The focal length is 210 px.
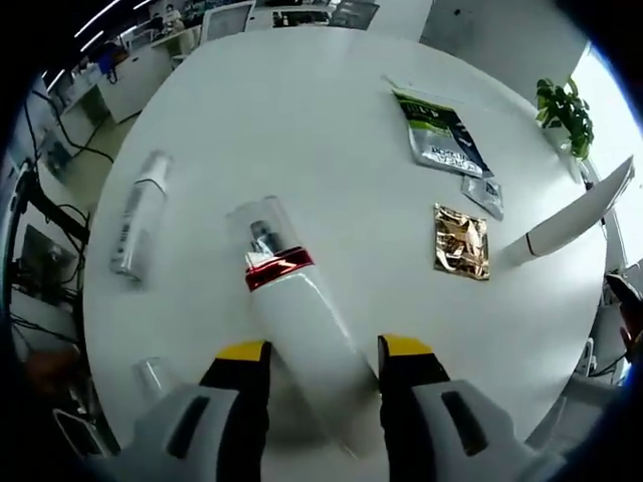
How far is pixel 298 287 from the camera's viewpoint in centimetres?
10.3

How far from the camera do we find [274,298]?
100 mm

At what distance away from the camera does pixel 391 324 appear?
132 millimetres

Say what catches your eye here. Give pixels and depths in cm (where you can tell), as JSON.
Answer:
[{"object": "green pouch", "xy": [440, 134], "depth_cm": 21.6}, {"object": "white pump bottle", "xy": [300, 336], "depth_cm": 9.6}, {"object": "white tube", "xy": [564, 216]}, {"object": "gold sachet", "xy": [461, 242], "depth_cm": 16.1}]

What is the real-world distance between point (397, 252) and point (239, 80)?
1.092 feet

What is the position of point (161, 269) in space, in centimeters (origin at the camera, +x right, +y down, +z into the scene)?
(-13.1, 2.3, 13.0)

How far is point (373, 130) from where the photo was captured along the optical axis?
0.205 metres

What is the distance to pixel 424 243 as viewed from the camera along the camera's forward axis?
15.8cm

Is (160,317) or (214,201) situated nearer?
(160,317)

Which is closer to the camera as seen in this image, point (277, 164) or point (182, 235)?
point (182, 235)

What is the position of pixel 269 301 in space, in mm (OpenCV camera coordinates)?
(-28, 30, 100)

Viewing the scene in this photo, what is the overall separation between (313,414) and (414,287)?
114 mm

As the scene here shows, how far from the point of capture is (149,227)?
0.134 m

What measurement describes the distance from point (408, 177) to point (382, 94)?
161mm

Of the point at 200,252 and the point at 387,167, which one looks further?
the point at 387,167

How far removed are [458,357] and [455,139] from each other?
25.4 centimetres

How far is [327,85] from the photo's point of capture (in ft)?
0.787

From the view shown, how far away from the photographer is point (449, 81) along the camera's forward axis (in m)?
0.334
